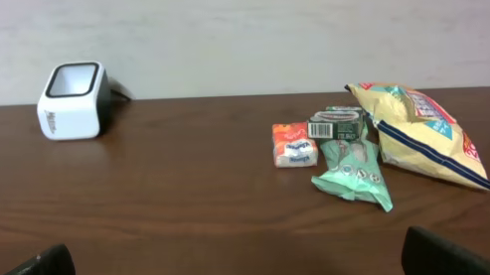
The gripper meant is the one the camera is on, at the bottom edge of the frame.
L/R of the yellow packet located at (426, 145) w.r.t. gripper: Right
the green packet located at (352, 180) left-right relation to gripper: Right
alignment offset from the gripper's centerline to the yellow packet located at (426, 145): Right 21.3cm, down 7.1cm
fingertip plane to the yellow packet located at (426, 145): 24.6cm
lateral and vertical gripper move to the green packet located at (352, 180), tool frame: Right 12.8cm, down 10.0cm
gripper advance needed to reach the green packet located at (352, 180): 22.2cm
